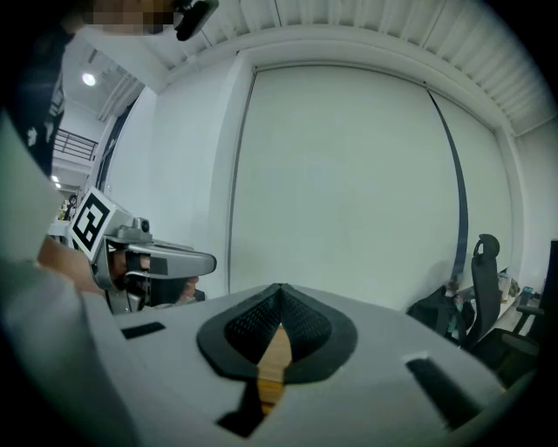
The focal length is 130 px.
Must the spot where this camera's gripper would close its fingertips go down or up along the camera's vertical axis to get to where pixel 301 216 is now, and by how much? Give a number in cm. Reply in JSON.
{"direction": "up", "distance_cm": 7.4}

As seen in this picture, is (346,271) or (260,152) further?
(260,152)

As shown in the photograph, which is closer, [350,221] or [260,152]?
[350,221]

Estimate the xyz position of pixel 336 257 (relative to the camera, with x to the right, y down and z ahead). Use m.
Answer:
(0.305, 0.200, 0.660)

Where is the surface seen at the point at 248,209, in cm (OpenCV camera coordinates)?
(-17.4, -6.2, 72.5)

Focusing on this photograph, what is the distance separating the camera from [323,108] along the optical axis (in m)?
0.70

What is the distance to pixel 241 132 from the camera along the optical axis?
0.77m

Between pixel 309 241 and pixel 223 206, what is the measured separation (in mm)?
506

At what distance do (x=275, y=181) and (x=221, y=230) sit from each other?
40.6cm

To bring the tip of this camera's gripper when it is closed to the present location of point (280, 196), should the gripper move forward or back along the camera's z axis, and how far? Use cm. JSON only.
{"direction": "forward", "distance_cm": 60.1}

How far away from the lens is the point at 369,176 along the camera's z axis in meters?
0.65

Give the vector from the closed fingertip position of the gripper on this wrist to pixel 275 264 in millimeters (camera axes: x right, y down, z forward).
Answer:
(-18, 187, 584)

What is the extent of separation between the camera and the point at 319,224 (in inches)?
26.62

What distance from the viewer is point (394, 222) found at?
0.62 meters

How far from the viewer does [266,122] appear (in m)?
0.75

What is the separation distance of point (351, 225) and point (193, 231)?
0.83 meters

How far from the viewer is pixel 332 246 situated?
66.4 cm

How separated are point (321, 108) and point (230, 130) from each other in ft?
2.02

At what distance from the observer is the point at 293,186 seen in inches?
27.63

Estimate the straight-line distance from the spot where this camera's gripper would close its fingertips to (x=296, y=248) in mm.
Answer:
594

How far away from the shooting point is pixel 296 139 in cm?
71.2

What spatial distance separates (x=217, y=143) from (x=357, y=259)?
0.98 meters

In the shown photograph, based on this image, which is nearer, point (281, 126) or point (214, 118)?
point (214, 118)

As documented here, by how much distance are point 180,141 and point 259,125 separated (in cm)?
57.1

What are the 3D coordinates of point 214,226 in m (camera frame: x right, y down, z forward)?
(-0.333, 0.028, 0.623)
